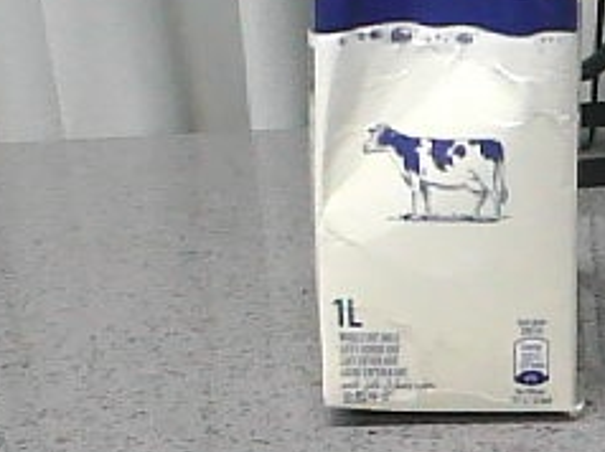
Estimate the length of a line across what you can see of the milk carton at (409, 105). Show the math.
Real size ≈ 7.0 cm
Opposite edges: (313, 105), (575, 105)
Size in the image = 575 - 313 = 262 px
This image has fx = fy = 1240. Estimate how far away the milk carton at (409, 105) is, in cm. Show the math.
Distance = focal length × real size / size in the image = 1240 × 7.0 / 262 = 33.1 cm
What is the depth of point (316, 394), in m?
0.398
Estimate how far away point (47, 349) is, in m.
0.454
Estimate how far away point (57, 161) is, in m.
0.741
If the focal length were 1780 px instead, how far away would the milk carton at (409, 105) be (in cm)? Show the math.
Distance = focal length × real size / size in the image = 1780 × 7.0 / 262 = 47.6 cm
